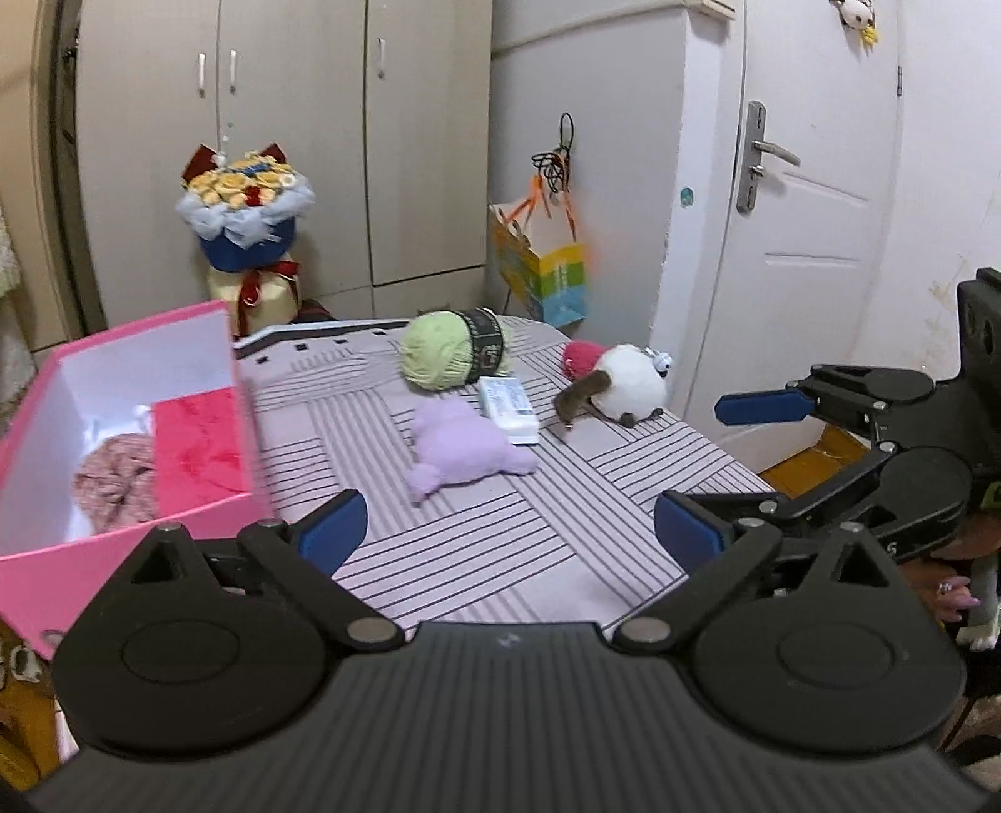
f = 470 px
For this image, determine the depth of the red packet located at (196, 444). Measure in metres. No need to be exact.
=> I'd estimate 0.32 m.
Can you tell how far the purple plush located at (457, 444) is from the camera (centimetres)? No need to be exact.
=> The depth is 35 cm.
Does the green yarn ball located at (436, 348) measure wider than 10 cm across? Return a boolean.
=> False
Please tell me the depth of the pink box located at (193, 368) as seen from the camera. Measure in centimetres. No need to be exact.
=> Depth: 39 cm.
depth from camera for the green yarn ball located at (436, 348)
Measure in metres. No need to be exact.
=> About 0.44 m from the camera.
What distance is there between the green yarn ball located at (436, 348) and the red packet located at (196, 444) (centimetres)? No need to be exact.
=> I'd say 24 cm.
